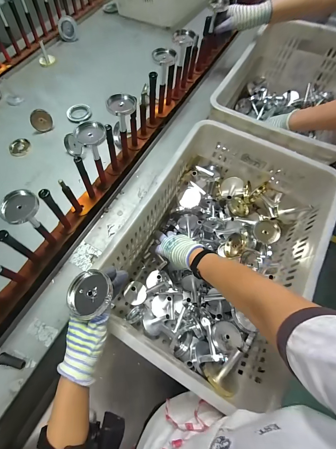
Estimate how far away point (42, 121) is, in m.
0.725
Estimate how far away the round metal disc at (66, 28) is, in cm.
96.8
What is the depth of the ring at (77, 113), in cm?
79.0
